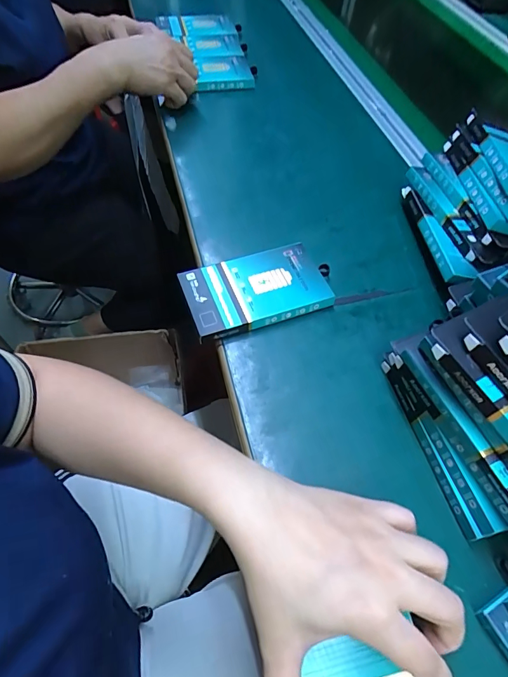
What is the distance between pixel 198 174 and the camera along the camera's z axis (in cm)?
48.0

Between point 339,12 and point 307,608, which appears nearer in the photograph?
point 307,608

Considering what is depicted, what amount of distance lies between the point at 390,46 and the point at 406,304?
94.8 cm

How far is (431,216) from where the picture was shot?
410 mm

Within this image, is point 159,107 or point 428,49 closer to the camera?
point 159,107

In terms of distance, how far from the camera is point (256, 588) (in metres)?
0.213

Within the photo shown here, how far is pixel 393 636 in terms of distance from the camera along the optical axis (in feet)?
0.666

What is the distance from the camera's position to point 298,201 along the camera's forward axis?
0.459m

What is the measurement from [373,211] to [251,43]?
1.329 ft

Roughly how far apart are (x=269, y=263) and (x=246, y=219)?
0.089 m

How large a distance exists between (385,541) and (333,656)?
0.234 feet

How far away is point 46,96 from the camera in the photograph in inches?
18.68

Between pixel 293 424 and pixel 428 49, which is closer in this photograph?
pixel 293 424

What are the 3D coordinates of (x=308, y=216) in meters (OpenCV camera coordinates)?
(0.061, -0.137, 0.443)

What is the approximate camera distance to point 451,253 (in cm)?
38.5

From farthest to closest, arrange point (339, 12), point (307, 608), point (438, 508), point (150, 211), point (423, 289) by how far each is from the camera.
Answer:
1. point (339, 12)
2. point (150, 211)
3. point (423, 289)
4. point (438, 508)
5. point (307, 608)

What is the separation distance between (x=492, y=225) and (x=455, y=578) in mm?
297

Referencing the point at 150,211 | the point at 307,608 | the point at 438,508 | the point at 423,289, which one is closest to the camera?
the point at 307,608

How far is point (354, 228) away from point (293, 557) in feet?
1.132

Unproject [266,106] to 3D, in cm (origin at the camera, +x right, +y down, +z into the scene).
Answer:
(1.8, -33.9, 57.8)

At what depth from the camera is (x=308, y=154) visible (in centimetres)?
51.0

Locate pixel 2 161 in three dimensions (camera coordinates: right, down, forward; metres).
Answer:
(-0.310, -0.218, 0.489)

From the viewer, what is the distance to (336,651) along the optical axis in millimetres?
229
